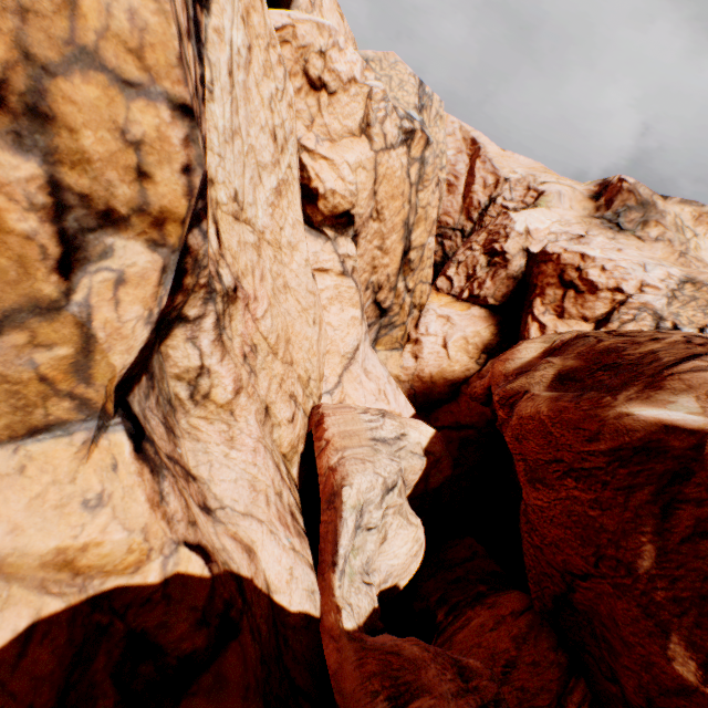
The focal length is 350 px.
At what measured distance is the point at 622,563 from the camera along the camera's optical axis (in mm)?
9438

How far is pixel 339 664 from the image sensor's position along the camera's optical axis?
27.3ft

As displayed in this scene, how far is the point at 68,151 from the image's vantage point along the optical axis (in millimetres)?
4676

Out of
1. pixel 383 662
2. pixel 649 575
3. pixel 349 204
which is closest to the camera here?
pixel 383 662

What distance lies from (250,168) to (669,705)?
1932 cm

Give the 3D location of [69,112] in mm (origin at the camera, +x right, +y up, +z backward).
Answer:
(-3631, 3081, -4512)

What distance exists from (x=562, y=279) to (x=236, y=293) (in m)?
26.6

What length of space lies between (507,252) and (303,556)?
101ft

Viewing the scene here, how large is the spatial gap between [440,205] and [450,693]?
31.4 m

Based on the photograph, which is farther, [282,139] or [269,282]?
[282,139]

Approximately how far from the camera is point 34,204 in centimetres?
459

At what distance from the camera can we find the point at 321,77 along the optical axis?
18203 millimetres

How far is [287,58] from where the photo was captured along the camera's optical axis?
16734 mm

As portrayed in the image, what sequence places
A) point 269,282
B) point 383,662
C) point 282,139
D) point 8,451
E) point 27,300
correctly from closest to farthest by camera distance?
point 27,300 → point 8,451 → point 383,662 → point 269,282 → point 282,139

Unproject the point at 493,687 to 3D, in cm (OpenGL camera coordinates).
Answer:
(329, -783, -831)

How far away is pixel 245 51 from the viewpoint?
11594 millimetres

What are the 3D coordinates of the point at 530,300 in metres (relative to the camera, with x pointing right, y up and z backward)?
(14.90, 4.53, -29.89)

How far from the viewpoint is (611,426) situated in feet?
33.0

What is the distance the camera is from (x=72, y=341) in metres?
5.57

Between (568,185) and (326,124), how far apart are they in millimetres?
31871

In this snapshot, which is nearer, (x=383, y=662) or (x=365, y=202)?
(x=383, y=662)

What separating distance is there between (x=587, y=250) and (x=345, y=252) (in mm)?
19279

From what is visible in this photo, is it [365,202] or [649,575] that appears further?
[365,202]
